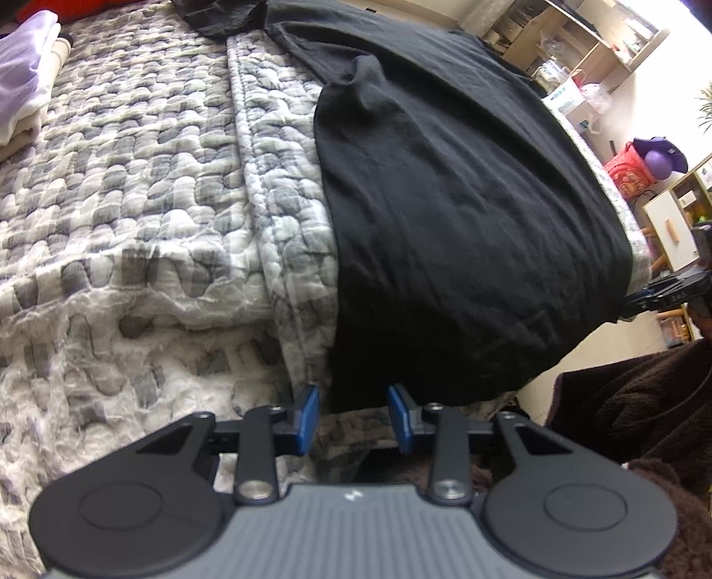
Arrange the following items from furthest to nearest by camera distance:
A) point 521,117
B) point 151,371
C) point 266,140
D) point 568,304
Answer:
1. point 521,117
2. point 568,304
3. point 266,140
4. point 151,371

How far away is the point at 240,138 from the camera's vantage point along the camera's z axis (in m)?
0.175

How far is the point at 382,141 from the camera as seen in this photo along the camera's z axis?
0.637 feet

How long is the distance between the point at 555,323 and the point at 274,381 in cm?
21.9

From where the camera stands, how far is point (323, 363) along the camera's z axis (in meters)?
0.166

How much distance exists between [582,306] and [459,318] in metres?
0.175

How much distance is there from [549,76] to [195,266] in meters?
2.403

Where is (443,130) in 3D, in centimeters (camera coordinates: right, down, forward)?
(7.5, -15.2, 23.8)

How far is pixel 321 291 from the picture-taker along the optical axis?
157mm

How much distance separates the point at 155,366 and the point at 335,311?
0.091 metres

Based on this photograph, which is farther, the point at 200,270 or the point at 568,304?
the point at 568,304

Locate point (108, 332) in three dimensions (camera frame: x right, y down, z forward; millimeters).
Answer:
(-108, 8, 118)

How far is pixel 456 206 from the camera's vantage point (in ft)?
0.667

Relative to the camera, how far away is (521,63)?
1.760 m

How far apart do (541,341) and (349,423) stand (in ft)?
0.517

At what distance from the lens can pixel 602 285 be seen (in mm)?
282

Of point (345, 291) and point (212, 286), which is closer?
point (212, 286)

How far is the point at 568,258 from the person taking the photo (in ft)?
0.816

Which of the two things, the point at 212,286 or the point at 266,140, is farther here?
the point at 266,140

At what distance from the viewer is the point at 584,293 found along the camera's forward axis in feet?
0.860

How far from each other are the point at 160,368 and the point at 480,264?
18.9 cm

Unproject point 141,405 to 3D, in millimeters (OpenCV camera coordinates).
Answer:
(-95, 41, 124)

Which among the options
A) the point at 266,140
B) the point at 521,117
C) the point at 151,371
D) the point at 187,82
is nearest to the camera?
the point at 151,371
